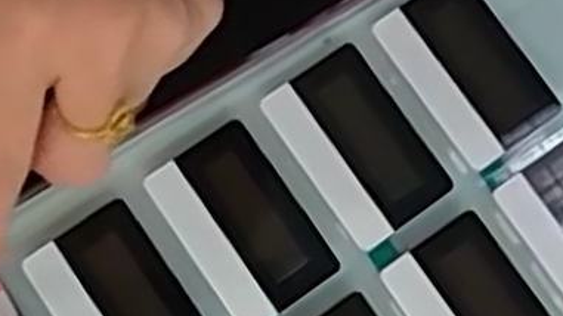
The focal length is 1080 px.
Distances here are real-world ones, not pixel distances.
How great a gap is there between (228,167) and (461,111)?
2.81 inches

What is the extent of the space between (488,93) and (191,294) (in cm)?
10.6

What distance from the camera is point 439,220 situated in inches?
12.48

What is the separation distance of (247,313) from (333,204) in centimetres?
4.0

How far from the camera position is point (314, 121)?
1.047 ft

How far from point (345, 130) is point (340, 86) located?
0.014m

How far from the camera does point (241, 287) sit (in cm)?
31.2

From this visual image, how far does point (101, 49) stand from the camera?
280 mm

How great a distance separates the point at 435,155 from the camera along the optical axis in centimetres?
31.9

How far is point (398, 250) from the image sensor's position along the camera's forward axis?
0.316 metres

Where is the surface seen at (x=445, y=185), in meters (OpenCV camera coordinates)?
(0.048, 0.008, 0.318)

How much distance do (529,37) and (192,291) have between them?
0.126 metres

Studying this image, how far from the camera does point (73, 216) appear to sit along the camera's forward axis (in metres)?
0.316

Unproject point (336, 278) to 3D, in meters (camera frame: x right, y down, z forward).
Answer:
(0.016, 0.035, 0.314)

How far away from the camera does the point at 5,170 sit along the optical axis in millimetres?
289

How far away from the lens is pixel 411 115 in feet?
1.052

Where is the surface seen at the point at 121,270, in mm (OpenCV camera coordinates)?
(-45, 32, 313)

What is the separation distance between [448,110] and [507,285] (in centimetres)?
5.4
